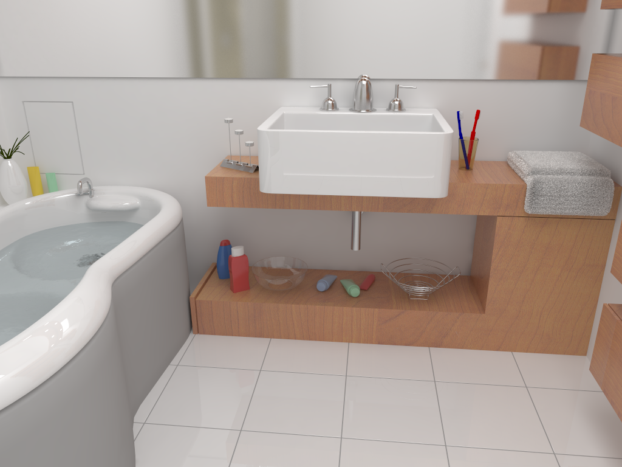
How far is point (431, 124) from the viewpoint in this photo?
2.13 m

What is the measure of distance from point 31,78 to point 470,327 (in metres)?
2.17

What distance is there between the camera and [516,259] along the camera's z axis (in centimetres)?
206

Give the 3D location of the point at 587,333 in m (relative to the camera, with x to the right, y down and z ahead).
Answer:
(1.10, 0.40, 2.14)

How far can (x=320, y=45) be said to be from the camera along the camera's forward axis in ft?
7.18

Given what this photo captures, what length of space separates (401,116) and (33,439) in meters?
1.64

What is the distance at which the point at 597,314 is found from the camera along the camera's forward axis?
2.09 meters

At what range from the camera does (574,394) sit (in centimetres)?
195

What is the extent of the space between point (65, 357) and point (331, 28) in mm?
1604

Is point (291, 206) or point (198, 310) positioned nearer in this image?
point (291, 206)

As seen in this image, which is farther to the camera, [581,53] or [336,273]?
[336,273]

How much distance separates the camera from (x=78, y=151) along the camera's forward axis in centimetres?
248

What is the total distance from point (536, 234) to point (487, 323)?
0.41 m

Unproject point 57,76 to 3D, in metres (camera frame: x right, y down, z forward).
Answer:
(-1.11, -0.69, 2.35)

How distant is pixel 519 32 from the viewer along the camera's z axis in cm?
209

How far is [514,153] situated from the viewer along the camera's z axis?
2.18 m

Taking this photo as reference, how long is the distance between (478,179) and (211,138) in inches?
45.4

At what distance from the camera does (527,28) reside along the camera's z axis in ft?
6.84

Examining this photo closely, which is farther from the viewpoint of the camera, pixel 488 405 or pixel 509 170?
pixel 509 170

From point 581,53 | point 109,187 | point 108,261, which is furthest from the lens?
point 109,187

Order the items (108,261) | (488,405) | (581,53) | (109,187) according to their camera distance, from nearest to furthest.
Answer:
(108,261) → (488,405) → (581,53) → (109,187)

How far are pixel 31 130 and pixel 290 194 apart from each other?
1304mm

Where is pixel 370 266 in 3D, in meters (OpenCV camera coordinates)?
(0.28, 0.16, 2.53)
